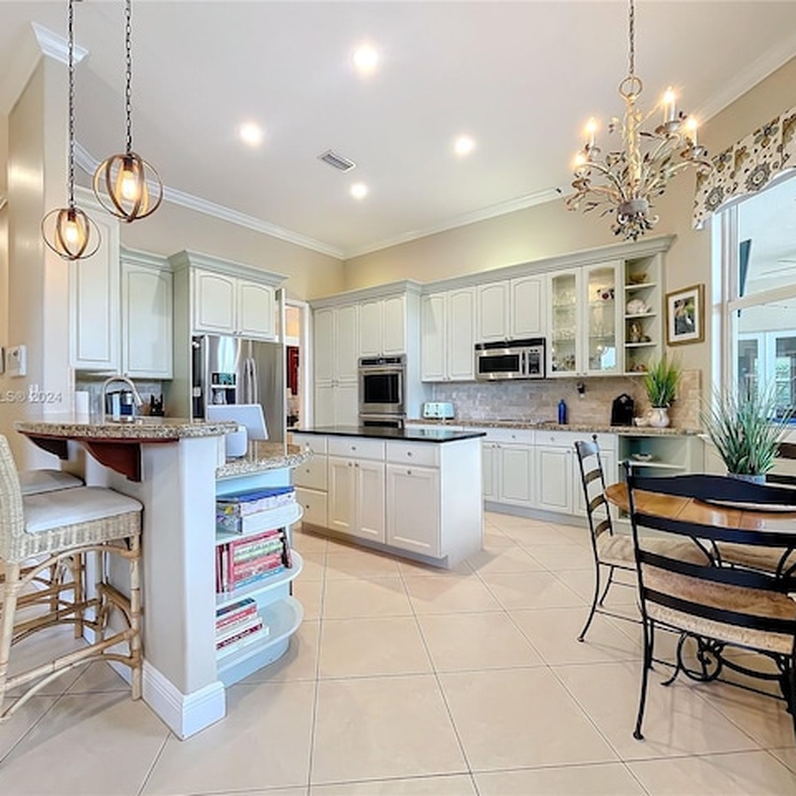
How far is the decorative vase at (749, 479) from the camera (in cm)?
175.3
